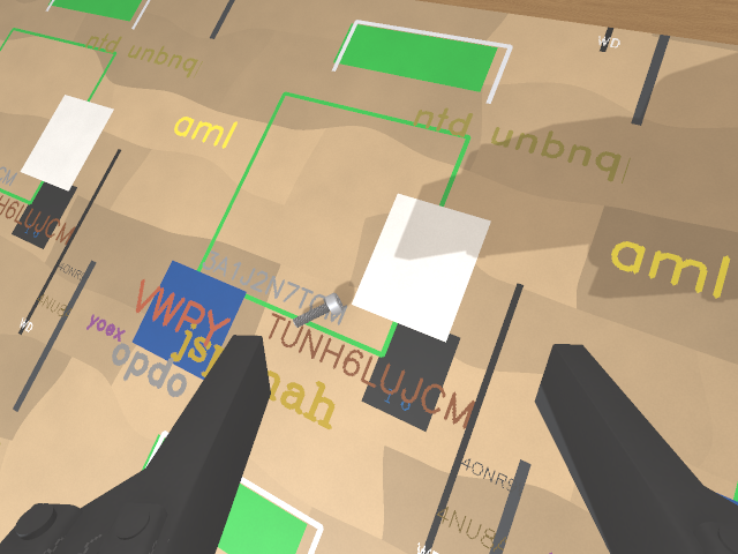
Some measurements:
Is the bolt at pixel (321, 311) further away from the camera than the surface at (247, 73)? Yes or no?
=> no
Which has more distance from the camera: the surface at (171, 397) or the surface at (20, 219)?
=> surface at (20, 219)
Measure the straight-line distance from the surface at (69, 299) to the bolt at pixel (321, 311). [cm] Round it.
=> 15
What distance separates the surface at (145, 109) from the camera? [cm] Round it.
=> 23
